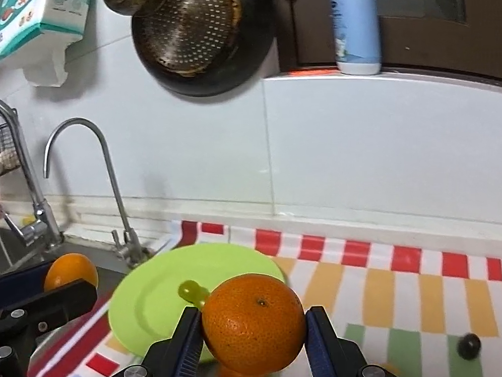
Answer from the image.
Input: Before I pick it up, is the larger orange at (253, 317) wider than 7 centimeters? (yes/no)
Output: No.
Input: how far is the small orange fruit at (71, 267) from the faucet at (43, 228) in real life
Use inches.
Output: approx 21.2 inches
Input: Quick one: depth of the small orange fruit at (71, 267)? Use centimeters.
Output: 15.2 centimeters from the camera.
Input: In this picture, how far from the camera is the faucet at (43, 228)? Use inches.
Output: Looks like 22.0 inches.
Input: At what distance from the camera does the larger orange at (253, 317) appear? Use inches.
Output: Looks like 4.1 inches.
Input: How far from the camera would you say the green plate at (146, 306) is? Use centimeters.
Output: 37.0 centimeters.
